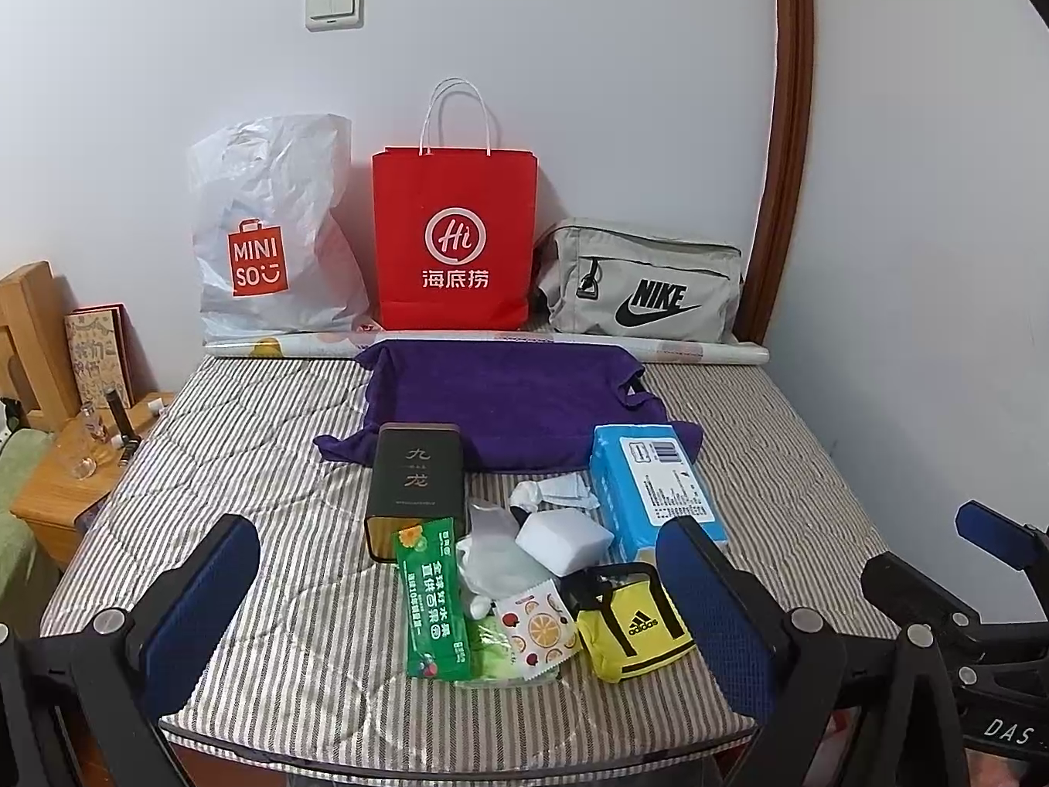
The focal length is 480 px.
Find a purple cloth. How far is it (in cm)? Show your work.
Pixel: (529, 406)
Edge pixels: (366, 401), (666, 413)
Size in the image = sqrt((666 - 366)^2 + (413 - 401)^2) = 300 px
True size ≈ 35.0 cm
Distance from the camera = focal length * true size / size in the image = 480 * 35.0 / 300 = 56.0 cm
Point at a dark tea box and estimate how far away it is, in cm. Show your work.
Pixel: (417, 465)
Edge pixels: (369, 492), (464, 492)
Size in the image = 464 - 369 = 95 px
True size ≈ 7.8 cm
Distance from the camera = focal length * true size / size in the image = 480 * 7.8 / 95 = 39.4 cm
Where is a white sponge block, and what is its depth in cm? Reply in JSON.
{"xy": [567, 542], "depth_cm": 34.0}
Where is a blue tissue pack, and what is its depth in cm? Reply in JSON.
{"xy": [645, 482], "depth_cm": 39.6}
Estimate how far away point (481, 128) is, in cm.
67.4
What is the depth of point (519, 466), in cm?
48.2
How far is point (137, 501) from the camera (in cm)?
41.7
